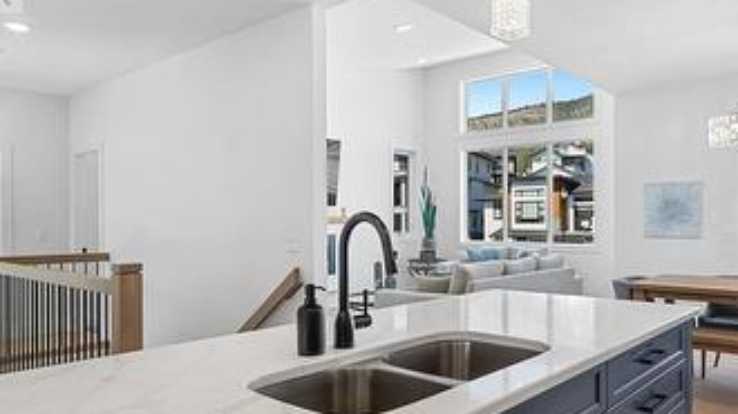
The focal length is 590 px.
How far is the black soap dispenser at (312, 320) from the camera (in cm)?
148.0
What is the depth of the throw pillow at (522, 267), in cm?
627.3
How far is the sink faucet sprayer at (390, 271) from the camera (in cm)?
154.5
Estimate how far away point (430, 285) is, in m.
5.801
